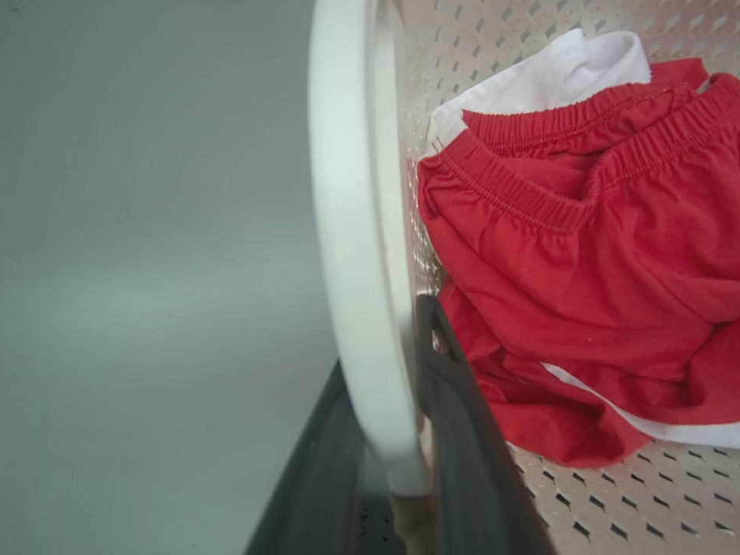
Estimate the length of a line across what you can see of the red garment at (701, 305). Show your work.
Actual size ≈ 17.8 cm
Endpoints: (650, 85), (734, 446)
Apparent size = sqrt((734 - 650)^2 + (446 - 85)^2) = 371 px
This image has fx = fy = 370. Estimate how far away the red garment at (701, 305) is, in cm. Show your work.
Depth = focal length * actual size / apparent size = 370 * 17.8 / 371 = 17.8 cm
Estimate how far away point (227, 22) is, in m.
0.34
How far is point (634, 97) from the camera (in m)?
0.17
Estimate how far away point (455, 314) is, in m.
0.20
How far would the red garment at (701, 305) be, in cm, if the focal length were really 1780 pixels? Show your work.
Depth = focal length * actual size / apparent size = 1780 * 17.8 / 371 = 85.4 cm
